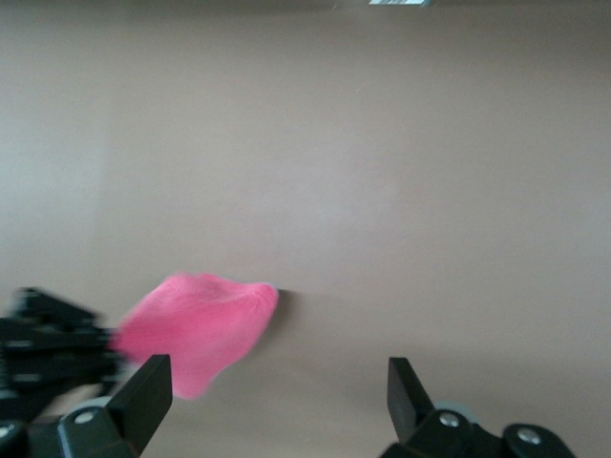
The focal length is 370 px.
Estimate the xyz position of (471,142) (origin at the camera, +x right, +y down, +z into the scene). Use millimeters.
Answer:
(212, -114, 477)

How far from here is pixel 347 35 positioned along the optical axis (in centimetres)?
52.1

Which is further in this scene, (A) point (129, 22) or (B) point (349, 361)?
(A) point (129, 22)

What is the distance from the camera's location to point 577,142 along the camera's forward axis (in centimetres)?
45.1

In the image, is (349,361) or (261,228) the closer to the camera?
(349,361)

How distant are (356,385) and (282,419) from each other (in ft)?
0.38

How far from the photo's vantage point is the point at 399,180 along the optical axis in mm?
492

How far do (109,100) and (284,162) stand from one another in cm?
31.8

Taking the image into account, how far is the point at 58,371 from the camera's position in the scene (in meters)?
0.30

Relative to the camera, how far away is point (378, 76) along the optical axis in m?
0.51

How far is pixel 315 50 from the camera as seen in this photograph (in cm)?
52.9

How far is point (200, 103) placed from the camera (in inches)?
22.05

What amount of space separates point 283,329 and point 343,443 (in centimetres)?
16.7

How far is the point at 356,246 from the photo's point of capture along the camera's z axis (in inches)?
19.59

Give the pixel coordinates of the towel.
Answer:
(195, 328)

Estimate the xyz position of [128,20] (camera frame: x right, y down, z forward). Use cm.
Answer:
(-29.3, -34.3, 59.6)

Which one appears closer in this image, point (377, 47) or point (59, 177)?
point (377, 47)

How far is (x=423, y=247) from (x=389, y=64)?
10.05 inches
